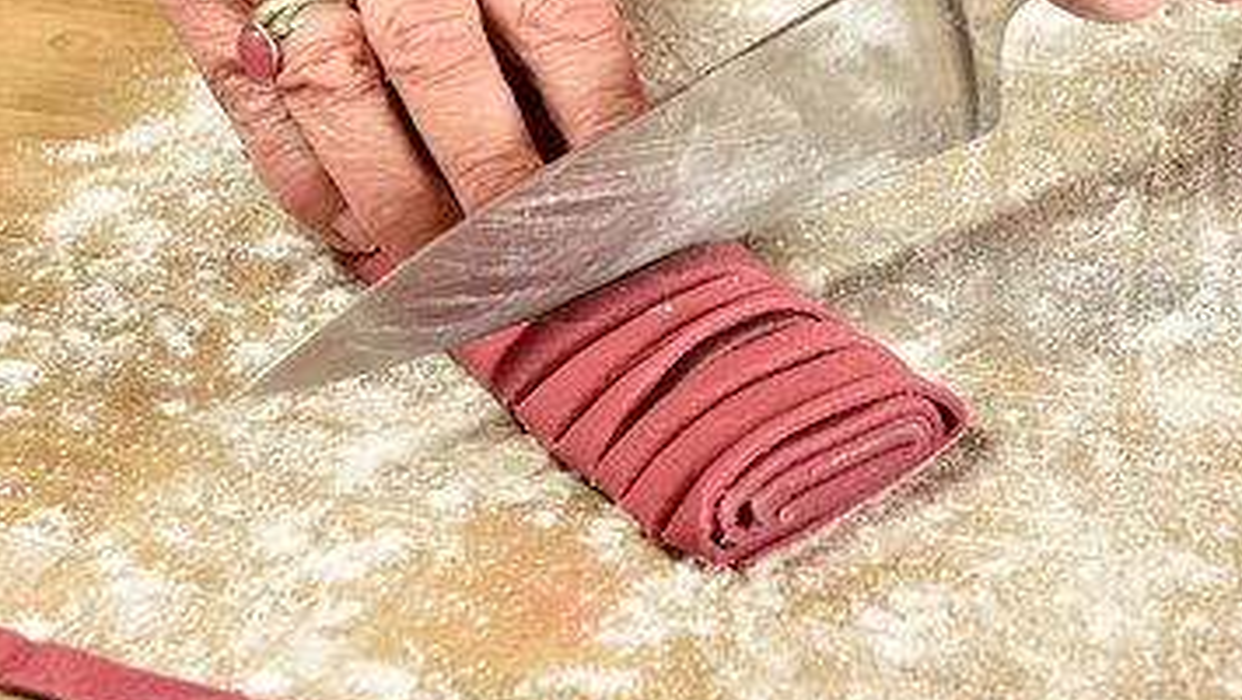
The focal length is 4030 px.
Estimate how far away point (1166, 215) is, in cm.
99.3
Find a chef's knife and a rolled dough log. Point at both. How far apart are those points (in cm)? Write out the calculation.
Chef's knife: pixel (718, 155), depth ≈ 93.3 cm
Rolled dough log: pixel (715, 400), depth ≈ 90.2 cm
Difference in the image plane ≈ 5.5 cm
Depth difference = 93.3 − 90.2 = 3.1 cm
Total distance = √(difference in the image plane² + depth difference²) = √(5.5² + 3.1²) = 6.3 cm
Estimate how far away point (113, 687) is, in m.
0.857
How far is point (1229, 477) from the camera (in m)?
0.908
